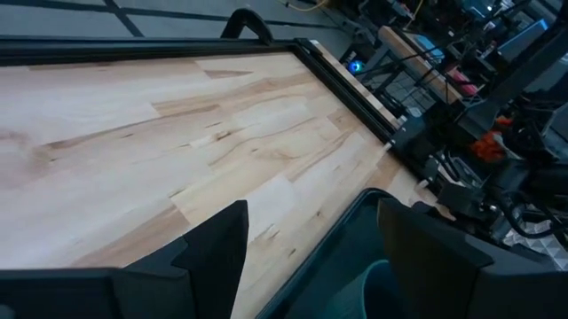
What's the distance from my viewpoint to the point at (x=552, y=161)?

About 35.9 cm.

Between the point at (x=552, y=161) and the point at (x=36, y=172), what's the distance?

About 54.9 cm.

ok so the point at (x=336, y=89) and the point at (x=399, y=22), which one is further away from the camera in this shot

The point at (x=399, y=22).

between the point at (x=155, y=180) and the point at (x=453, y=64) which is further from camera

The point at (x=453, y=64).

Give me the range from the camera to the point at (x=36, y=172).

About 22.3 cm.

